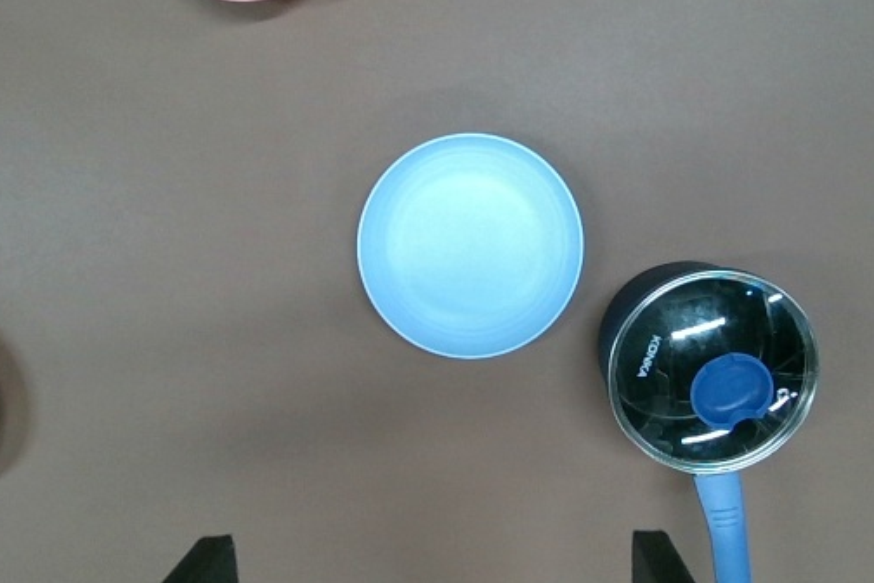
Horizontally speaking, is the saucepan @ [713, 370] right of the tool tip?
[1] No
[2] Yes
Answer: [2] Yes
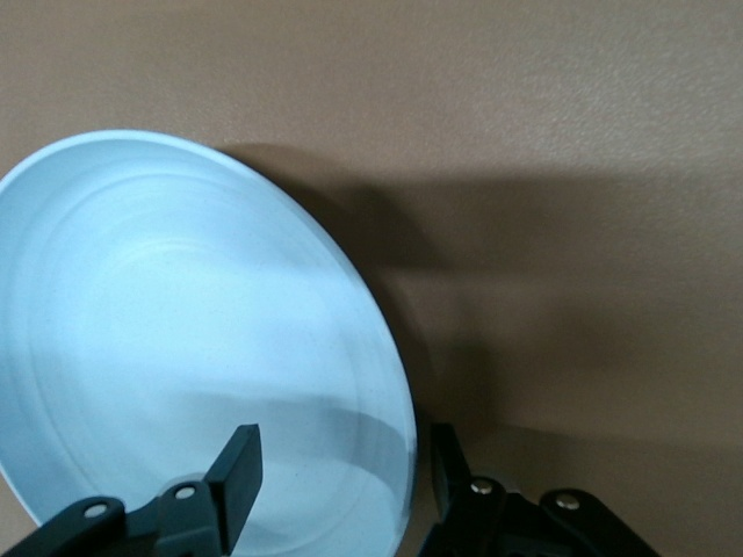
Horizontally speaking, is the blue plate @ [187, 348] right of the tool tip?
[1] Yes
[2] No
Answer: [2] No
